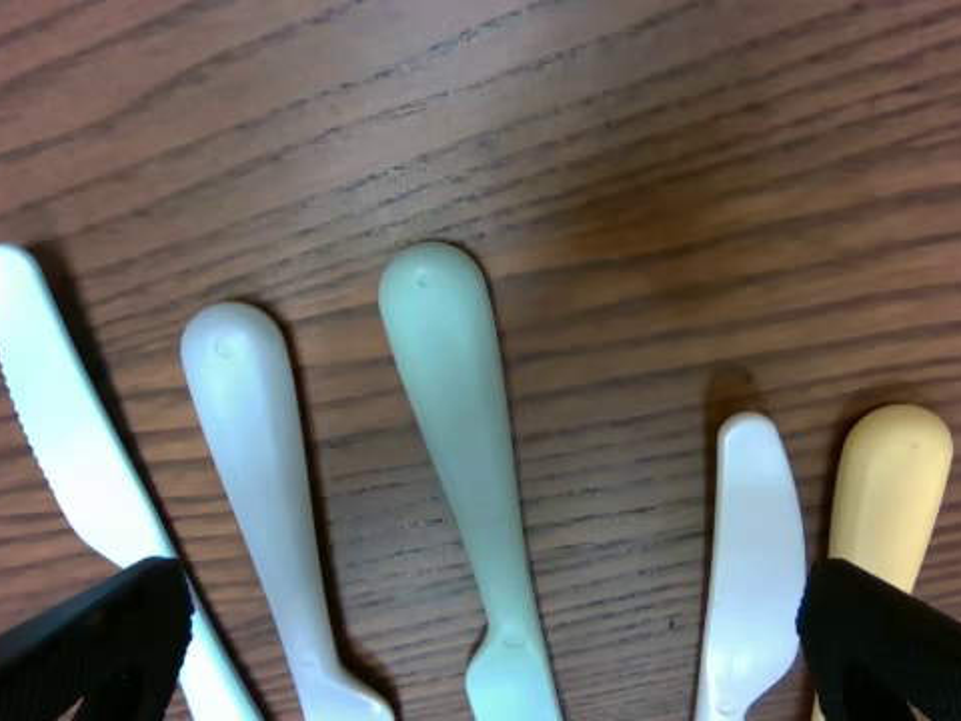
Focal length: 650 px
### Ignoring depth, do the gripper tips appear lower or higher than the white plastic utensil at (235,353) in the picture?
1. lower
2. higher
1. lower

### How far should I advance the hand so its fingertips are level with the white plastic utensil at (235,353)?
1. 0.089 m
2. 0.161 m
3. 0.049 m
3. 0.049 m

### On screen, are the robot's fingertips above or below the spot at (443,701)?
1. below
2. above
2. above

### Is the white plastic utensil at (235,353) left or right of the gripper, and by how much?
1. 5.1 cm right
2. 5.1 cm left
2. 5.1 cm left

